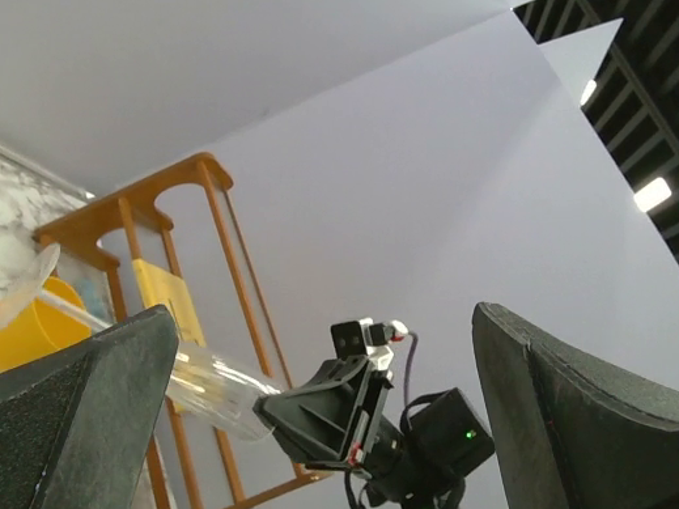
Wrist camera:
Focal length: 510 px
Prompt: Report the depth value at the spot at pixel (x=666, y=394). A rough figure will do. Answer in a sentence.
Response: The spot at pixel (x=666, y=394) lies at roughly 0.08 meters from the camera.

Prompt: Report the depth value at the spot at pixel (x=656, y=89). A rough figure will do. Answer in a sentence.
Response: The spot at pixel (x=656, y=89) lies at roughly 2.50 meters from the camera.

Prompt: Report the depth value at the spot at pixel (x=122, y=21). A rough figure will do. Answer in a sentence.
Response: The spot at pixel (x=122, y=21) lies at roughly 0.71 meters from the camera.

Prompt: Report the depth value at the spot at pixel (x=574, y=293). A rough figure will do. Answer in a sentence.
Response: The spot at pixel (x=574, y=293) lies at roughly 0.85 meters from the camera.

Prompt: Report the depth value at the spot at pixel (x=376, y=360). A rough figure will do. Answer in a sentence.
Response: The spot at pixel (x=376, y=360) lies at roughly 0.50 meters from the camera.

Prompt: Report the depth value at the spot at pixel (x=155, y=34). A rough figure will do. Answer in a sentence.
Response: The spot at pixel (x=155, y=34) lies at roughly 0.75 meters from the camera.

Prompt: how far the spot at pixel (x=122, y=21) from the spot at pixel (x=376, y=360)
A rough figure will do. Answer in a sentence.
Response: Going straight from the spot at pixel (x=122, y=21) to the spot at pixel (x=376, y=360) covers 0.58 meters.

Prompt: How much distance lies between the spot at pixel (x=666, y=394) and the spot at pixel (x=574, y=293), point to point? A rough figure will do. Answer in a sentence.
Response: Measured in 3D, the distance from the spot at pixel (x=666, y=394) to the spot at pixel (x=574, y=293) is 0.85 meters.

